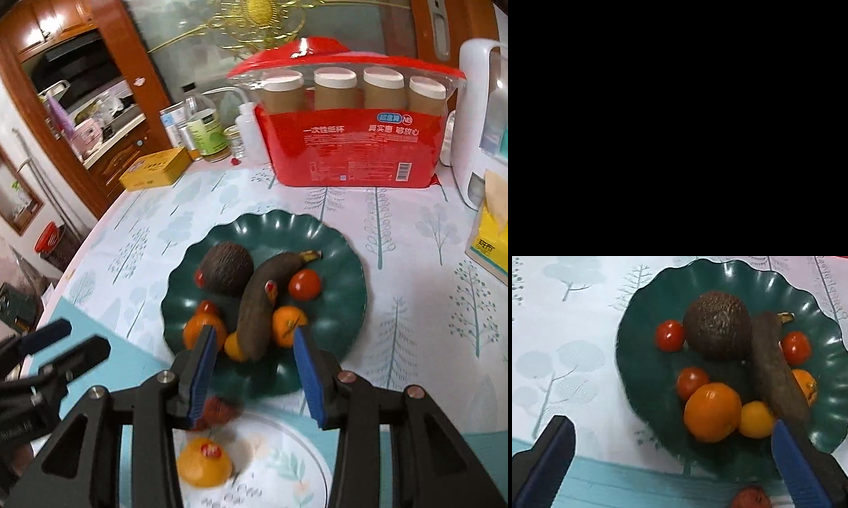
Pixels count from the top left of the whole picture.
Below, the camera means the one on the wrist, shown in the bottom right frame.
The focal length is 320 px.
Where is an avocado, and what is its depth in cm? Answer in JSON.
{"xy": [717, 325], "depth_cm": 25.8}
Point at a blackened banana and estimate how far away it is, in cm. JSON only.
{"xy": [775, 371], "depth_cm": 24.4}
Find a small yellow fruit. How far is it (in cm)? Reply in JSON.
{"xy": [756, 418], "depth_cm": 24.3}
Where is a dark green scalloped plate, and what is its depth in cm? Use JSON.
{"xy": [837, 402], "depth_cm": 27.7}
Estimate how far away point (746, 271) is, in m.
0.354
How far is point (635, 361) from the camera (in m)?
0.273
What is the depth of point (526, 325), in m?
0.297
